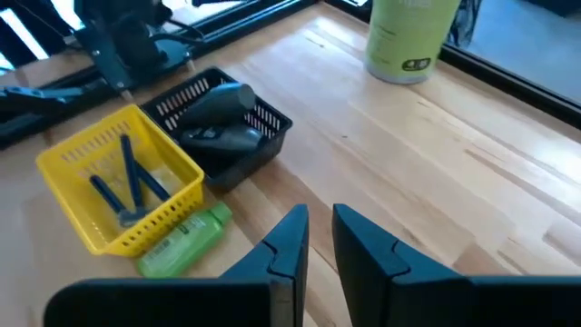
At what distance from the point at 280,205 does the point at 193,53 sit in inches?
12.62

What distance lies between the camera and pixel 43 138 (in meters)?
0.398

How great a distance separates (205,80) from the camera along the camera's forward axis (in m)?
0.387

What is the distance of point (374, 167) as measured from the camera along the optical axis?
35.2 cm

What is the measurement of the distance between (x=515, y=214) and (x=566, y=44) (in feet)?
8.077

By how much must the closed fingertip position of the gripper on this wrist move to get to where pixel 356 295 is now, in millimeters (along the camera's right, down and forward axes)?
(5, 17, -31)

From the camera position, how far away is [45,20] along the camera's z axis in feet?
2.011

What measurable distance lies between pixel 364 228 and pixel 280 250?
27 millimetres

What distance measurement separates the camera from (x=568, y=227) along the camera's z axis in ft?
0.979

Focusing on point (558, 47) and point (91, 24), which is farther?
point (558, 47)

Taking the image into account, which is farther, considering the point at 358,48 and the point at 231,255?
the point at 358,48

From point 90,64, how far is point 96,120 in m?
0.137

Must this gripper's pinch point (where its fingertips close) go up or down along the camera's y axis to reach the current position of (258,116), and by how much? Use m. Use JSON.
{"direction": "up", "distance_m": 0.075}

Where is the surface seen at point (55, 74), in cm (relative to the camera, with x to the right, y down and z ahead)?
(-39.6, -14.6, 47.7)

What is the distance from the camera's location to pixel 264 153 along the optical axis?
328 millimetres

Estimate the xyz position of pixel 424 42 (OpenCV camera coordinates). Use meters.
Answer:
(0.167, -0.158, 0.382)

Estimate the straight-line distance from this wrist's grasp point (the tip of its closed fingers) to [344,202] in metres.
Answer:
0.222

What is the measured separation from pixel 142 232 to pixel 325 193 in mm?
188

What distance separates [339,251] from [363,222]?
0.015m

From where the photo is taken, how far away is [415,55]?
0.397m

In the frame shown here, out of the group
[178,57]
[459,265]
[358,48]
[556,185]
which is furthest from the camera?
[358,48]

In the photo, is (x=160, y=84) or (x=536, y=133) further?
(x=160, y=84)

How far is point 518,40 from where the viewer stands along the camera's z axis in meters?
2.019

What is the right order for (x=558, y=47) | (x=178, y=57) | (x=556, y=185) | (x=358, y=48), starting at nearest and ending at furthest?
(x=556, y=185)
(x=178, y=57)
(x=358, y=48)
(x=558, y=47)

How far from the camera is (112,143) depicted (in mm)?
346

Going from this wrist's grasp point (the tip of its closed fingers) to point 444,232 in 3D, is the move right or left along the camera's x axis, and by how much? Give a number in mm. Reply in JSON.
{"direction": "right", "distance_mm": 141}

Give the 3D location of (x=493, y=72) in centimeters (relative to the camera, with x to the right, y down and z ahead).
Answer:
(28.7, -13.3, 42.5)
